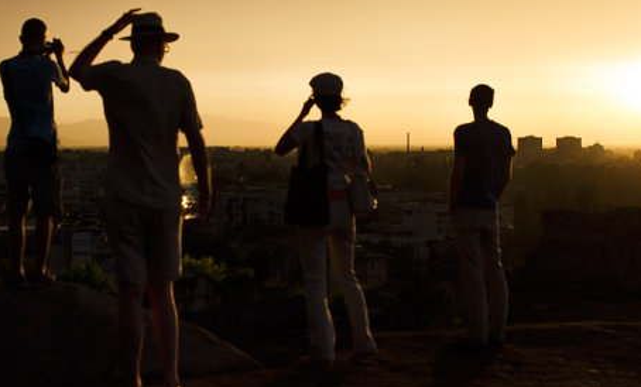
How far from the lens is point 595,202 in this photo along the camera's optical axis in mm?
68518

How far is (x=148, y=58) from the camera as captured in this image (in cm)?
443

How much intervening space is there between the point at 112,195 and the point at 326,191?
1.55 meters

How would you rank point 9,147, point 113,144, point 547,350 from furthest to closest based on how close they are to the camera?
point 547,350
point 9,147
point 113,144

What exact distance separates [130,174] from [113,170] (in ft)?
0.34

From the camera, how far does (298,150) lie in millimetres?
5529

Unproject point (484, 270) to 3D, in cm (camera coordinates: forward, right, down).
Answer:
(656, 128, 60)

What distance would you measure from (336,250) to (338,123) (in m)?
0.87

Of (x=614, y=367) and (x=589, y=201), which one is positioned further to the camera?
(x=589, y=201)

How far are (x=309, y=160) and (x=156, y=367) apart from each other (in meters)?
1.82

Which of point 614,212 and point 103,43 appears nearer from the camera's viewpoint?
point 103,43

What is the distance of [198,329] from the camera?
21.4 ft

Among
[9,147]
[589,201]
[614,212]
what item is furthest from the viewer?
[589,201]

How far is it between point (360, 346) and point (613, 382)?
5.78ft

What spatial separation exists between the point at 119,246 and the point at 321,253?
5.28 ft

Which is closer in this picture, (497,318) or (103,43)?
(103,43)

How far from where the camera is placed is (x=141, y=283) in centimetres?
441

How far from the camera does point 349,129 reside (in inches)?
219

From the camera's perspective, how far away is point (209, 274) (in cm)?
3474

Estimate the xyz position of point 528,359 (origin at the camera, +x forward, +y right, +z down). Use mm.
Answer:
(6415, 1581, 1262)

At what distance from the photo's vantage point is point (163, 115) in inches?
172

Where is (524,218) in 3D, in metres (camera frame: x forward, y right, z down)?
(74.77, 18.08, 2.19)

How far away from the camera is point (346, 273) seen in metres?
5.70
